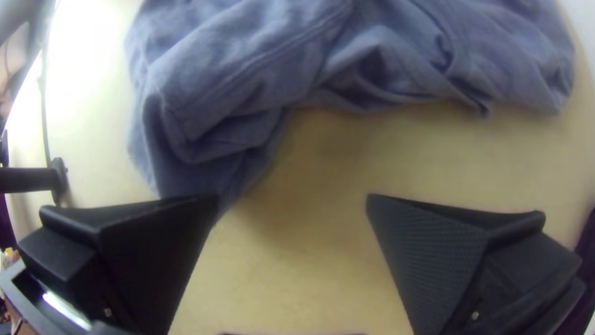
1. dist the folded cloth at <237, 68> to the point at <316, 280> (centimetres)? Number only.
14.7
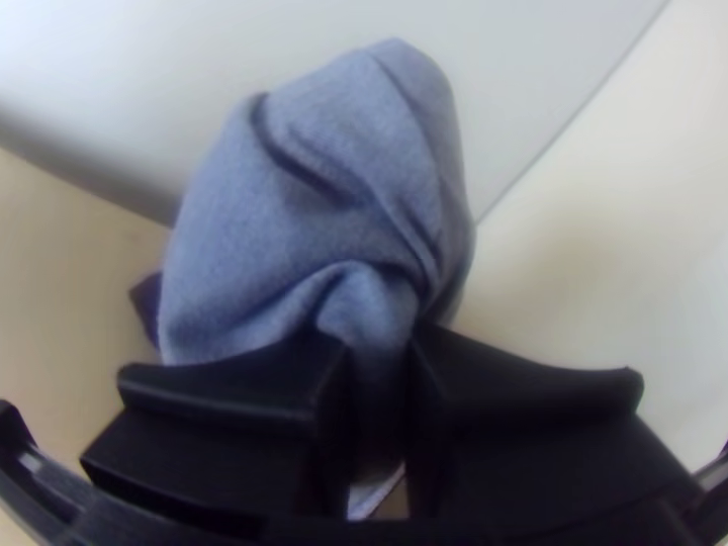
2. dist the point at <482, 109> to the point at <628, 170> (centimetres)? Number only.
27.4
